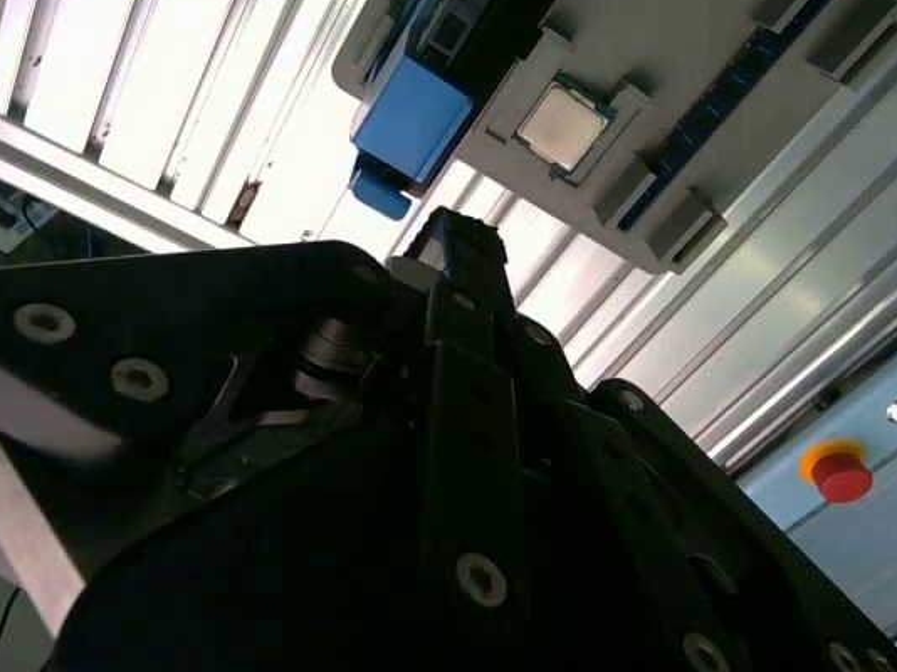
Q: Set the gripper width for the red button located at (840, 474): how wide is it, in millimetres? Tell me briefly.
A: About 28 mm.
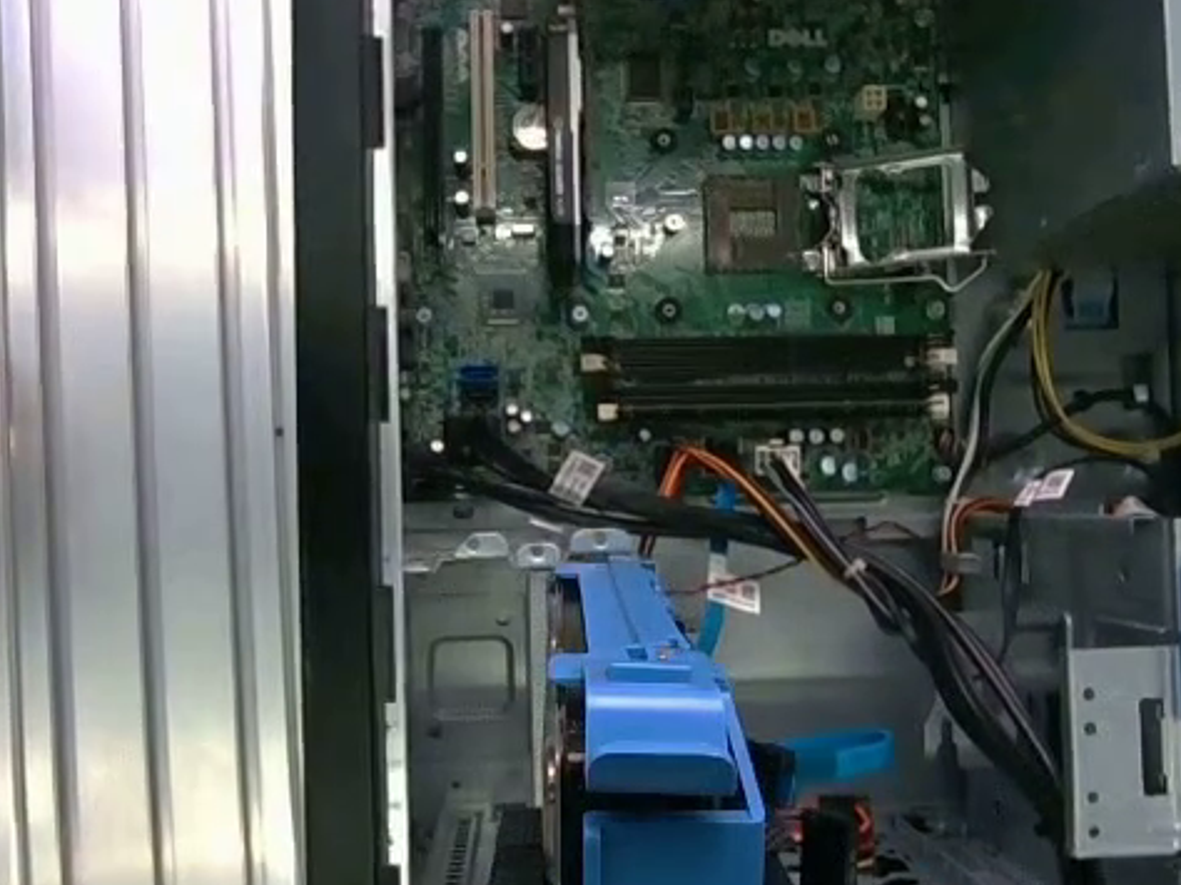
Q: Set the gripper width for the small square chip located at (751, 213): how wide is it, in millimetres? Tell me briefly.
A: About 42 mm.
